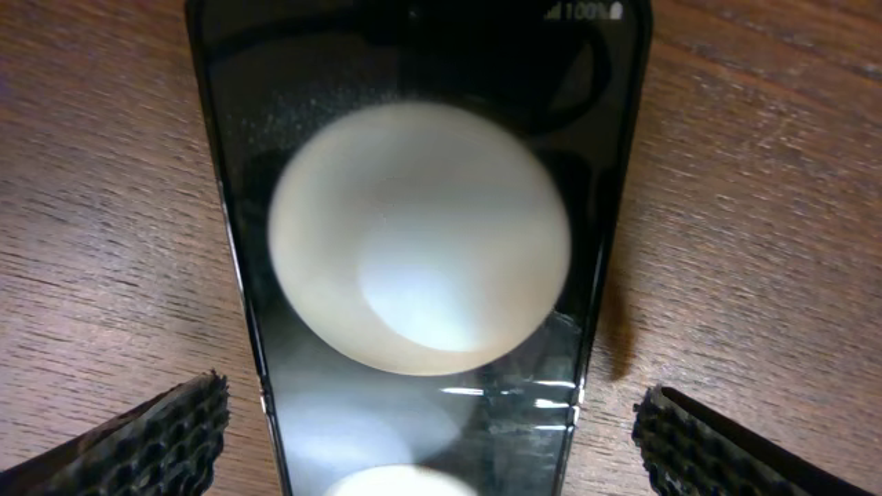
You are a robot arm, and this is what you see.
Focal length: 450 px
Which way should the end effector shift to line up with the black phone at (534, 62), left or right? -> Right.
